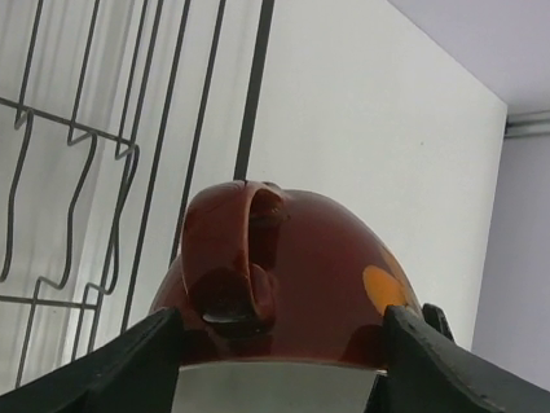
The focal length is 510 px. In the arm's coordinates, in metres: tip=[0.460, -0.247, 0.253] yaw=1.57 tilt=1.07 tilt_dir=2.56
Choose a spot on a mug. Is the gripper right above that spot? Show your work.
Mug: at (284, 285)
Going straight down, the gripper lands at: (280, 319)
Gap right in the image ≈ 0.003 m
Gap up in the image ≈ 0.010 m
Image right, in the arm's axes = (cos(yaw), sin(yaw)) = (cos(1.57), sin(1.57)) = (0.001, 1.000)
Image up, in the arm's axes = (-sin(yaw), cos(yaw)) = (-1.000, 0.001)
Move = gap right * image right + gap up * image up = 0.003 * (0.001, 1.000) + 0.010 * (-1.000, 0.001) = (-0.010, 0.003) m
Target = tip + move = (0.460, -0.247) + (-0.010, 0.003) = (0.450, -0.244) m
Distance to move = sqrt((-0.010)^2 + 0.003^2) = 0.010 m
Lined up (within 0.02 m)? 0.010 < 0.02, so yes
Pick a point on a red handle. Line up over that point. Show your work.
Red handle: at (228, 289)
Going straight down, the gripper lands at: (280, 319)
Gap right in the image ≈ -0.022 m
Gap up in the image ≈ 0.011 m
Image right, in the arm's axes = (cos(yaw), sin(yaw)) = (cos(1.57), sin(1.57)) = (0.001, 1.000)
Image up, in the arm's axes = (-sin(yaw), cos(yaw)) = (-1.000, 0.001)
Move = gap right * image right + gap up * image up = -0.022 * (0.001, 1.000) + 0.011 * (-1.000, 0.001) = (-0.011, -0.022) m
Target = tip + move = (0.460, -0.247) + (-0.011, -0.022) = (0.449, -0.269) m
Distance to move = sqrt((-0.011)^2 + (-0.022)^2) = 0.025 m
Lined up already (within 0.02 m)? 0.025 >= 0.02, so no
